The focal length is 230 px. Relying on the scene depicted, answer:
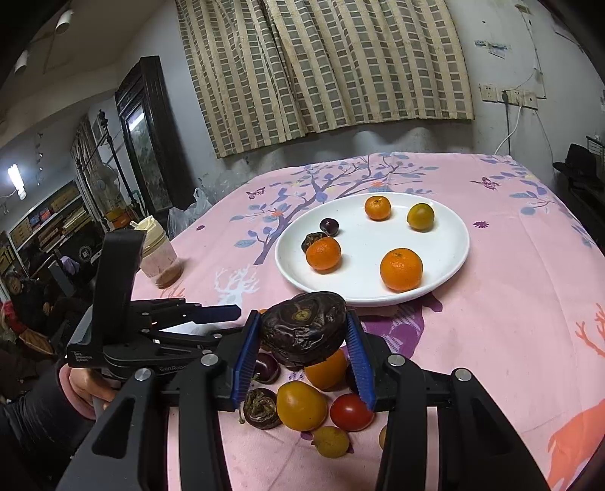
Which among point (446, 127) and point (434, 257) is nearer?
point (434, 257)

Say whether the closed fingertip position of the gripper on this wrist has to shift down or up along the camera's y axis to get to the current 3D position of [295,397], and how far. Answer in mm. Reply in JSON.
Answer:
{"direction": "down", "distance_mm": 62}

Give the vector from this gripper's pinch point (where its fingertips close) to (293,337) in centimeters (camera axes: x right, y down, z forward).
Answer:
(-0.6, -0.1, -2.9)

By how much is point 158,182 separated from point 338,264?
5.607 ft

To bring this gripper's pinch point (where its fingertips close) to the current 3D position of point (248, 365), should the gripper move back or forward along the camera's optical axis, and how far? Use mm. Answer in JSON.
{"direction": "back", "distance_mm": 47}

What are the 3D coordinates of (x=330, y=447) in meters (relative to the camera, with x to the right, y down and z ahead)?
(0.018, 0.125, 0.115)

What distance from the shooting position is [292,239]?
0.344 m

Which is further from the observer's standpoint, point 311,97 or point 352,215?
point 311,97

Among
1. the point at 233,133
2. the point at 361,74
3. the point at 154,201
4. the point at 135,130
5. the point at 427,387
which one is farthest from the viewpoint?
the point at 154,201

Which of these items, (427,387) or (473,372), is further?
(473,372)

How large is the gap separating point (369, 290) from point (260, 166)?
1263 millimetres

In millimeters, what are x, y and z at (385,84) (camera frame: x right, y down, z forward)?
(347, -739, 743)

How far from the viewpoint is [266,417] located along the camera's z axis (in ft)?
0.487

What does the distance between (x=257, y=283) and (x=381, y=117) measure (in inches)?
36.20

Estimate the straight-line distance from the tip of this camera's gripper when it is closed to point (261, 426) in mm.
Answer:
105

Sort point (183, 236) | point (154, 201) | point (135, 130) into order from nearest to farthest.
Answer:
1. point (183, 236)
2. point (135, 130)
3. point (154, 201)

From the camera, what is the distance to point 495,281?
193mm

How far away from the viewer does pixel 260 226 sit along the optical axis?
467mm

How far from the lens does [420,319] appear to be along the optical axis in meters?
0.200

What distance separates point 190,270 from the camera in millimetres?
398

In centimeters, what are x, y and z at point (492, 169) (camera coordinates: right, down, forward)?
(47.6, -22.2, 41.1)

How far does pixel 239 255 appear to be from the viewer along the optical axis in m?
0.397

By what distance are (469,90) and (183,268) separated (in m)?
1.131

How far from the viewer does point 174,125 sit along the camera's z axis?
1290mm

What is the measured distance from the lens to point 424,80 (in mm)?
613

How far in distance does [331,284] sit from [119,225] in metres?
3.029

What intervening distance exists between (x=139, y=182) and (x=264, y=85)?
4.534ft
